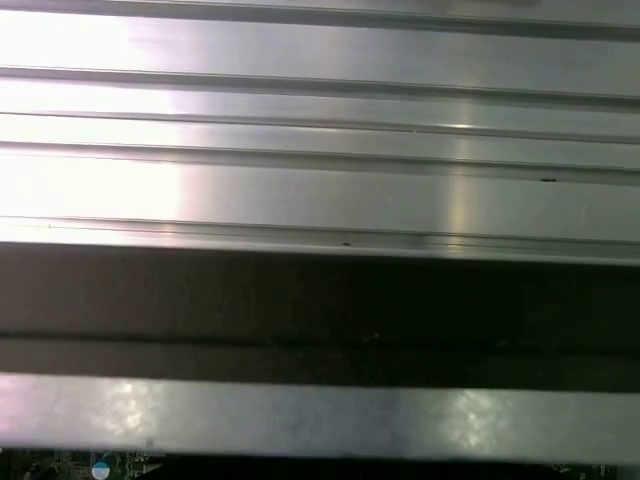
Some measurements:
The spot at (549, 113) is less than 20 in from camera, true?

Yep

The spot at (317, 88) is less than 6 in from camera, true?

Nope

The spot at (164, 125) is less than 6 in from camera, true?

Nope

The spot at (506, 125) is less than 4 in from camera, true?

Nope

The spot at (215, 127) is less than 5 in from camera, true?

Nope

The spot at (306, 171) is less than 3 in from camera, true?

Nope

